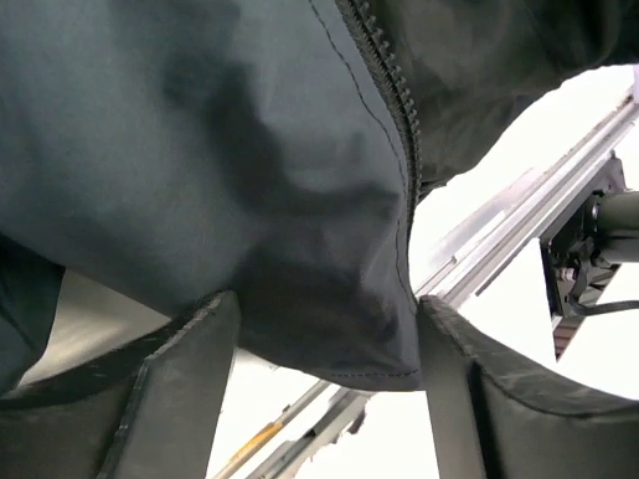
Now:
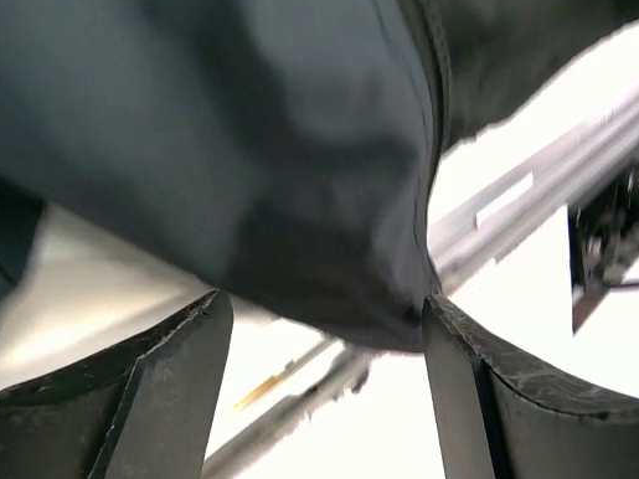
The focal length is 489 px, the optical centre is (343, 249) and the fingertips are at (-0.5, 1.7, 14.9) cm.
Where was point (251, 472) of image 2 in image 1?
out of view
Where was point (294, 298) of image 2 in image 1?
[289, 341]
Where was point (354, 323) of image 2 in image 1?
[347, 363]
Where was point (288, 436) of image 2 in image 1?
out of view
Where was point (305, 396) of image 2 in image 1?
[305, 442]
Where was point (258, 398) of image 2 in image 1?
[258, 446]
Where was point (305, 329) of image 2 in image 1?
[301, 374]
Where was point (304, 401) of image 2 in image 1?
[304, 447]
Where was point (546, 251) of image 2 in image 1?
[522, 282]
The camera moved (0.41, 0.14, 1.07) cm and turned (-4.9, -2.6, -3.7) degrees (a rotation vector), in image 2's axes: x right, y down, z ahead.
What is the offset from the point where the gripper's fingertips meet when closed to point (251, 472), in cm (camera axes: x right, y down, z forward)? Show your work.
Same point in image 1: out of view, so can't triangulate
Depth by eye ~ 18.8 cm
Right of the camera = (x - centre x) * depth / focal length = (251 - 343) * 18.8 / 489 = -3.5 cm
Down from the camera = (y - centre y) * depth / focal length = (472 - 249) * 18.8 / 489 = 8.6 cm
From the fingertips = (right, down, depth) - fingertips = (-3.5, 8.6, 18.8) - (-0.5, 1.7, 14.9) = (-3.0, 6.9, 3.9) cm
Between the fingers? no
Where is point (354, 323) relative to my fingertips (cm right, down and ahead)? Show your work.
Same point in image 1: (347, 363)
Lens distortion: small
With the camera's turn undone = (347, 363) rotated by (4.9, 2.6, 3.7) degrees = (363, 321)
Shift in x = 363 - 354 = 9 px, too small to triangulate
Depth by eye ~ 17.3 cm
Right of the camera = (x - centre x) * depth / focal length = (354 - 343) * 17.3 / 489 = 0.4 cm
Down from the camera = (y - centre y) * depth / focal length = (323 - 249) * 17.3 / 489 = 2.6 cm
From the fingertips = (right, down, depth) - fingertips = (0.4, 2.6, 17.3) - (-0.5, 1.7, 14.9) = (0.9, 0.9, 2.4) cm
Between the fingers? no
